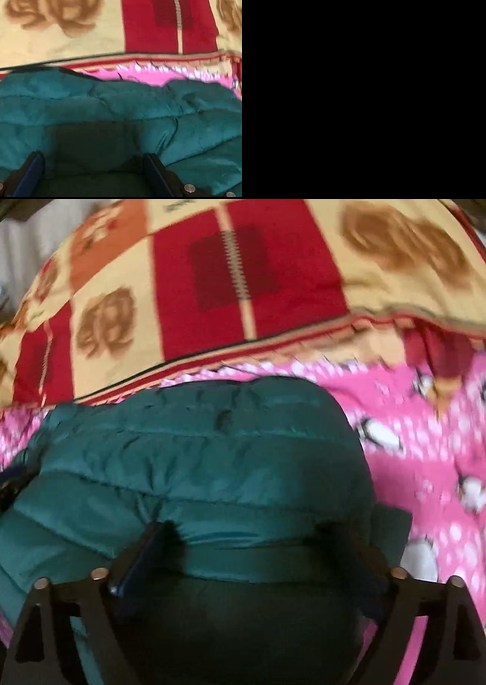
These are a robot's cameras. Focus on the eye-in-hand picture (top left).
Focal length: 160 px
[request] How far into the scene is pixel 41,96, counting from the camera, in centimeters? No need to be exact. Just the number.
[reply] 16
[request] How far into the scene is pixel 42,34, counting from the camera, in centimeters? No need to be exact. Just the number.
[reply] 27
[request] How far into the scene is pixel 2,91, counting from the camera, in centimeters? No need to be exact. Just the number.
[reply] 15
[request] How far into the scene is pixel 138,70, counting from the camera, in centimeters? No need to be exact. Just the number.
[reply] 35
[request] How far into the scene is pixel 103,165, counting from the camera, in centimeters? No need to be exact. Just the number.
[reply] 11
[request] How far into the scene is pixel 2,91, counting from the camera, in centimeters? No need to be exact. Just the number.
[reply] 15
